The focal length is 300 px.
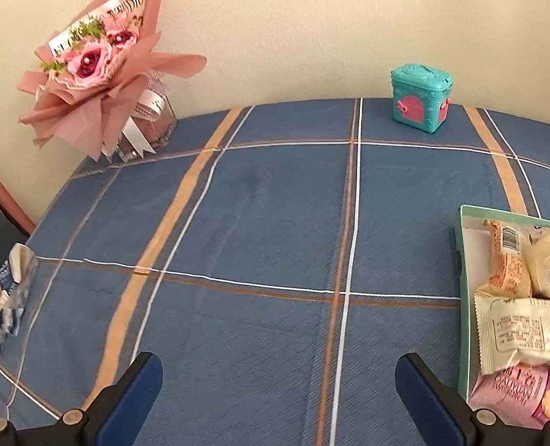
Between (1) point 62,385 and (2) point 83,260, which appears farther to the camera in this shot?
(2) point 83,260

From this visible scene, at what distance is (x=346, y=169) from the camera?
1.159ft

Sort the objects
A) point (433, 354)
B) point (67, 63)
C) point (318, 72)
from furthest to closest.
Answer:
point (318, 72)
point (67, 63)
point (433, 354)

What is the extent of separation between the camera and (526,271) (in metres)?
0.177

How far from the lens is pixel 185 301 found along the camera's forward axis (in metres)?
0.281

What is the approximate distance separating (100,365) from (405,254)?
336 millimetres

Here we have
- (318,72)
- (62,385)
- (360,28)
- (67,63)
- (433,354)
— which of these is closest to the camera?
(433,354)

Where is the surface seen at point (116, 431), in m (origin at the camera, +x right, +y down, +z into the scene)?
(-0.046, 0.057, 0.059)

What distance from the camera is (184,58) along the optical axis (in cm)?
39.6

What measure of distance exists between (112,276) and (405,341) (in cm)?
33.8

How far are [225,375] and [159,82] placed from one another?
46.2cm

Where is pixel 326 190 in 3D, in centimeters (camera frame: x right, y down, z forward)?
(5.9, -3.8, 33.6)

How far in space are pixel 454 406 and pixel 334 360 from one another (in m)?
0.160

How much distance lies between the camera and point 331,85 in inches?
20.41

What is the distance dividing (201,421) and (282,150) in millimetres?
347

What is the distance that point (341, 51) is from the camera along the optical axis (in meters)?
0.466

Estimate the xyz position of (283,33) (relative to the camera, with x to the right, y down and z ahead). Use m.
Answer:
(0.015, -0.357, 0.466)

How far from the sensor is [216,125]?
0.518 meters

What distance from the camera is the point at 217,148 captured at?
18.03 inches

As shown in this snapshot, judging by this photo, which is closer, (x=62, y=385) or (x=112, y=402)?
(x=112, y=402)

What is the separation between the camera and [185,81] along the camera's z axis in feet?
1.851

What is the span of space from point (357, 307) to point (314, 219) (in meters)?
0.110

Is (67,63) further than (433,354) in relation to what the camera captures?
Yes
